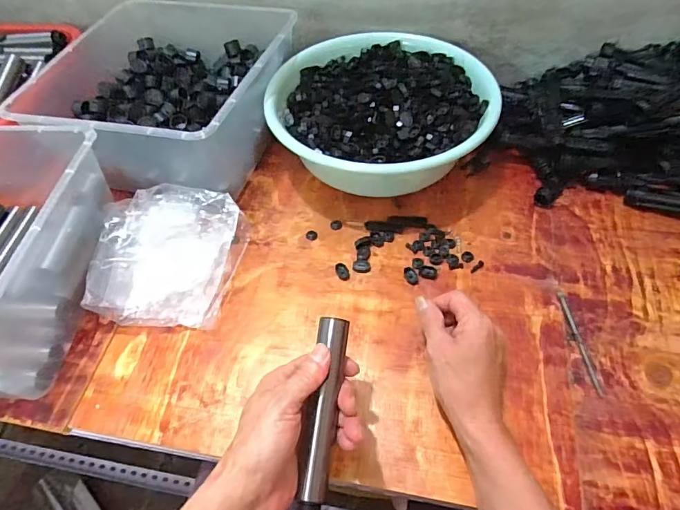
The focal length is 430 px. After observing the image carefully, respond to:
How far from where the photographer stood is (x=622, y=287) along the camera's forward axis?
0.494 metres

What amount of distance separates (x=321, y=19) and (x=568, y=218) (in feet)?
1.521

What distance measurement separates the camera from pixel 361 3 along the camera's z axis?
659mm

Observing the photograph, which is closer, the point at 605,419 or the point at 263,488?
the point at 263,488

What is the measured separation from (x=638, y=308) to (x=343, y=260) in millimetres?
333

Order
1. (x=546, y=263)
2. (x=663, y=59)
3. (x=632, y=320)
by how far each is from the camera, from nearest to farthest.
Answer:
1. (x=632, y=320)
2. (x=546, y=263)
3. (x=663, y=59)

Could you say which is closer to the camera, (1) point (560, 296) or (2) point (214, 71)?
(1) point (560, 296)

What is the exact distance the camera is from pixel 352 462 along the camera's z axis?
41.1cm

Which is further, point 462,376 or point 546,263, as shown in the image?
point 546,263

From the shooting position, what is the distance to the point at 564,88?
0.624m

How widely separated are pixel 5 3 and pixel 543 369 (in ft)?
3.354

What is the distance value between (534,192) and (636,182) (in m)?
0.119

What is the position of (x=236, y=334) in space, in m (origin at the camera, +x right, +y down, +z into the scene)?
(-0.118, 0.091, 0.497)

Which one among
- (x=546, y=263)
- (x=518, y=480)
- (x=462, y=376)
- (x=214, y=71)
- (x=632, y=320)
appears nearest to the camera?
(x=518, y=480)

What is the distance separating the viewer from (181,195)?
0.547 m

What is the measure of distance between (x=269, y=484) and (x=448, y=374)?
0.178m

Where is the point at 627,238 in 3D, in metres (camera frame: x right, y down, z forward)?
(0.352, -0.021, 0.532)

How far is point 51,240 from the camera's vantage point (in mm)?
475

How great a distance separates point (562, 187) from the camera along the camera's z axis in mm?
584

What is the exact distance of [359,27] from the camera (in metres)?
0.677

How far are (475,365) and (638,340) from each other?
0.204 m

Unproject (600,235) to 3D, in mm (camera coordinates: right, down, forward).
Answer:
(321, -23, 534)

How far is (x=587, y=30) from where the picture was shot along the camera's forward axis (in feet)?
2.044
